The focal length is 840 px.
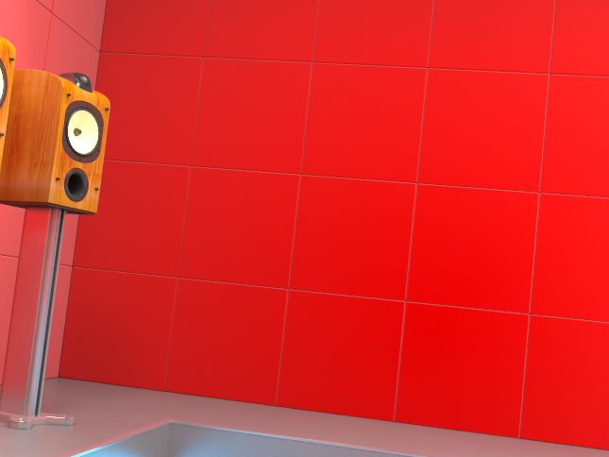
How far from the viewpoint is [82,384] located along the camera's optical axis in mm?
3534

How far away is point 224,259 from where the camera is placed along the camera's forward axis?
3.65 meters

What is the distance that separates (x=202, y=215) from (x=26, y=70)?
1.32 m

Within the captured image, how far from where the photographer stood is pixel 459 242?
3503 millimetres

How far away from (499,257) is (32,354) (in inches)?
75.8

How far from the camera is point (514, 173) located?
11.5 ft

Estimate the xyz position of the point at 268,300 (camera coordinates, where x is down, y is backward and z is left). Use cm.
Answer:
(31, -360, 15)

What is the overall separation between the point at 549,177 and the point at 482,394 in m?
0.93

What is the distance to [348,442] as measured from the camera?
109 inches

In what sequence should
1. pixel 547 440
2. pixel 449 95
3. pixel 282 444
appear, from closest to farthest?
pixel 282 444 → pixel 547 440 → pixel 449 95

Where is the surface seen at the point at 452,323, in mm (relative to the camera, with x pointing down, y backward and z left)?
(391, -3470, -609)

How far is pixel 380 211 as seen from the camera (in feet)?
11.7

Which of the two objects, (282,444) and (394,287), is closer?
(282,444)

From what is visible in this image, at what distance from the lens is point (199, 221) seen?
369 cm

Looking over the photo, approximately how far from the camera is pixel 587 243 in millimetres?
3425

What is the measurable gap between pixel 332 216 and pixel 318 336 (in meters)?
0.51

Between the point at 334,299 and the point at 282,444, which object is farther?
the point at 334,299

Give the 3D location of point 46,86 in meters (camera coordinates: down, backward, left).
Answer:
(-0.42, -2.44, 0.76)

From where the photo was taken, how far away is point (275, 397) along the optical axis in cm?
355

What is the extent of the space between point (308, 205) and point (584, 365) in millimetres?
1299

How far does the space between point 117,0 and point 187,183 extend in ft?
3.08

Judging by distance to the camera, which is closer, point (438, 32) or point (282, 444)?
point (282, 444)

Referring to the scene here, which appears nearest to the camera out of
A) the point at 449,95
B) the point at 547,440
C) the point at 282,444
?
the point at 282,444
